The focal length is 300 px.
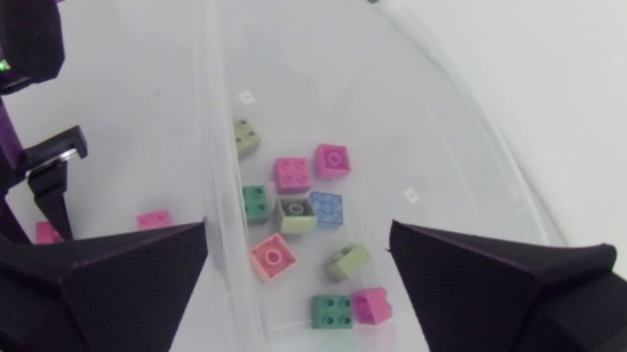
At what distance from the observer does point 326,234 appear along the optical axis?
0.305 meters

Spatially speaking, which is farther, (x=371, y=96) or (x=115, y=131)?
(x=371, y=96)

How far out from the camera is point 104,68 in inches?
12.05

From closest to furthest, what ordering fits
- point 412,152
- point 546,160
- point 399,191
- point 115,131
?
point 115,131
point 399,191
point 412,152
point 546,160

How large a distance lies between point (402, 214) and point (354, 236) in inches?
2.78

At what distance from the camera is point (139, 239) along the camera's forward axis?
0.063 metres

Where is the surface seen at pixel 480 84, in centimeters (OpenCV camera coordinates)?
(30.8, -16.1, 47.7)

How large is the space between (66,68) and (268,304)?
0.386 metres

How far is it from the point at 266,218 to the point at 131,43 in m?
0.309

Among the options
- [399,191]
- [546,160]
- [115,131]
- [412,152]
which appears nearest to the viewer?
[115,131]

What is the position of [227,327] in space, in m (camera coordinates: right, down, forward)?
(-0.073, 0.133, 0.234)

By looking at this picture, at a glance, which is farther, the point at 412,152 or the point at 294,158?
the point at 412,152

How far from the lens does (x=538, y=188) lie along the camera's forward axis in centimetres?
46.0

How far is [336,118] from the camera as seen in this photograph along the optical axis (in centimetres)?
38.0

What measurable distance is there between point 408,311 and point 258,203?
194 mm

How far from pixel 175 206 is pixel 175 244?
21.5 centimetres

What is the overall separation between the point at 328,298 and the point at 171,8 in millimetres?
462

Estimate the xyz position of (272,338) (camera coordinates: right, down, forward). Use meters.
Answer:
(-0.035, 0.145, 0.242)

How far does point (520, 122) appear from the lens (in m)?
0.444

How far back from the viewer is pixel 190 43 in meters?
0.367

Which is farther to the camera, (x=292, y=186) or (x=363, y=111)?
(x=363, y=111)

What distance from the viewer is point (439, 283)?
73 mm

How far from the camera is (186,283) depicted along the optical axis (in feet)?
0.273
